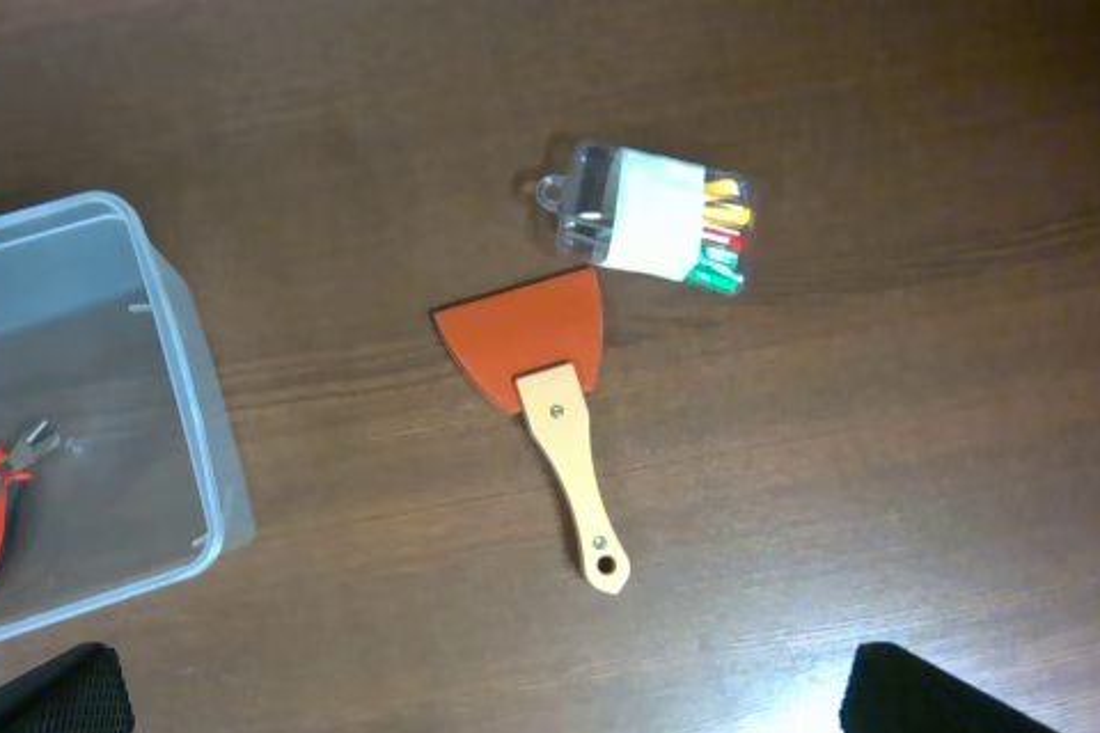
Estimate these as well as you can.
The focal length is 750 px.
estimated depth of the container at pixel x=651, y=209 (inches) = 16.5
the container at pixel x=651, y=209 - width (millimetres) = 68
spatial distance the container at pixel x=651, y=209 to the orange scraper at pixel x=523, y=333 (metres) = 0.100
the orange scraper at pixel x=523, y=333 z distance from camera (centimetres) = 43.4
